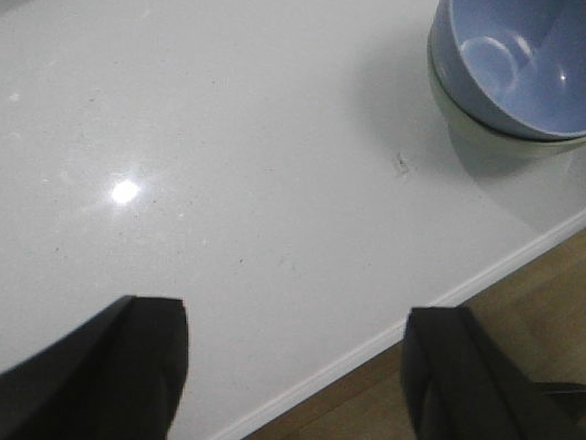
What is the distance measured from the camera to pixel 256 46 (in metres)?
0.433

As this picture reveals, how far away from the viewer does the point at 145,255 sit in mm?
373

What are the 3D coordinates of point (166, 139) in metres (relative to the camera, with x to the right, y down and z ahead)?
(-0.094, -0.059, 0.406)

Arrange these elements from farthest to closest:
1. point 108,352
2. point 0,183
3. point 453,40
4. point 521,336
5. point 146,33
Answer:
1. point 521,336
2. point 146,33
3. point 0,183
4. point 453,40
5. point 108,352

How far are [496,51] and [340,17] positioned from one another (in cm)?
12.5

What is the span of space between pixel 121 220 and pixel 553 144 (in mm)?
283

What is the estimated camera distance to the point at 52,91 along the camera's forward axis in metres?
0.428

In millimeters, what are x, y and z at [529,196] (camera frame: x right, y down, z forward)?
(162, -16, 373)

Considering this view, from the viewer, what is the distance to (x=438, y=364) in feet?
0.299

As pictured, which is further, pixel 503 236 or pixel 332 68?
pixel 332 68

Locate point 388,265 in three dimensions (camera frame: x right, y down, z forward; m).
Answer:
(0.063, 0.030, 0.361)

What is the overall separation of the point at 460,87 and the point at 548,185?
0.359 ft

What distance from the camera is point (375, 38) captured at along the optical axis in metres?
0.429

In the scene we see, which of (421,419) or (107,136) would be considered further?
(107,136)

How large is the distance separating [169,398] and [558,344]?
1068 mm

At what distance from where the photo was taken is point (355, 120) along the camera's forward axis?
403 mm

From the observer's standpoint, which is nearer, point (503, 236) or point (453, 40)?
point (453, 40)

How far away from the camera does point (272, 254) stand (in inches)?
14.50

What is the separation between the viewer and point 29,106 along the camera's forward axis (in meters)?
0.424

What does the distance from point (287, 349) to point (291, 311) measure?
0.079ft

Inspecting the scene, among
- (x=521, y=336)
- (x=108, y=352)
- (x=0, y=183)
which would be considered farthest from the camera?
(x=521, y=336)

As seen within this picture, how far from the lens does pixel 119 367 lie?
0.092 m

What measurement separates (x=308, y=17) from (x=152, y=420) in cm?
40.6
